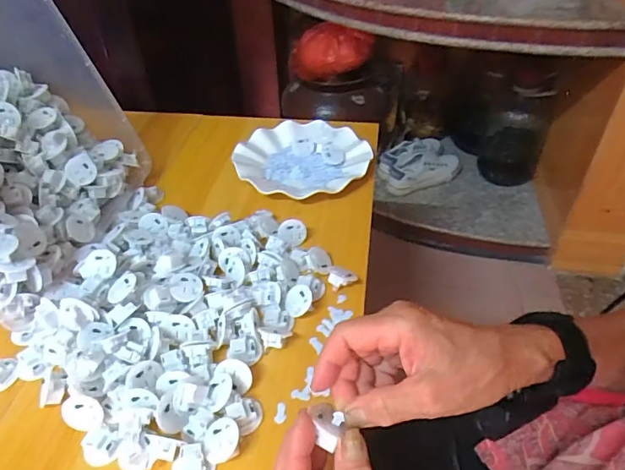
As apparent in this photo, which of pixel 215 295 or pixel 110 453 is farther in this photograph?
pixel 215 295

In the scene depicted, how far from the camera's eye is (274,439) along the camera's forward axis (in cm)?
38.6

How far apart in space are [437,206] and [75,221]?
1.005 metres

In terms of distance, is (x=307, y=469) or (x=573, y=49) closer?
(x=307, y=469)

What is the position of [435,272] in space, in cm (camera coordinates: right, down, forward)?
(32.6, 10.0, 126.1)

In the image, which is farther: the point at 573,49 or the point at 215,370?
the point at 573,49

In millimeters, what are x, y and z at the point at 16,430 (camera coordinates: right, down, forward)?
(-248, 164, 398)

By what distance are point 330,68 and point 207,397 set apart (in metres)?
1.016

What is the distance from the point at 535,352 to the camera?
29.9 cm

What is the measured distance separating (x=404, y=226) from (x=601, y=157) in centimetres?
47.0

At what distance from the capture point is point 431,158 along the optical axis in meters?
1.360

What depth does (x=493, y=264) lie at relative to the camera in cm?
124.9

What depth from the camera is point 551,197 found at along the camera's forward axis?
4.407ft

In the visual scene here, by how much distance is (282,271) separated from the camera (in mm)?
495

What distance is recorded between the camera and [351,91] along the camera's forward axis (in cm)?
128.2

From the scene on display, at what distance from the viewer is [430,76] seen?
4.576 feet

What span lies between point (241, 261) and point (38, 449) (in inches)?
9.38

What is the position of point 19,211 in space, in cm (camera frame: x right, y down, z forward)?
(-30.4, -2.4, 49.2)

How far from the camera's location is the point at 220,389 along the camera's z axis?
1.309 feet

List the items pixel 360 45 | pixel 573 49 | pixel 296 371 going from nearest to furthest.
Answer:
1. pixel 296 371
2. pixel 573 49
3. pixel 360 45

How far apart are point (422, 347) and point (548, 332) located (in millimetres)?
92

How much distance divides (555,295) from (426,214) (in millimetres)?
373

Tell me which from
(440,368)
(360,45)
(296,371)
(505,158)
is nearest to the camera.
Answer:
(440,368)
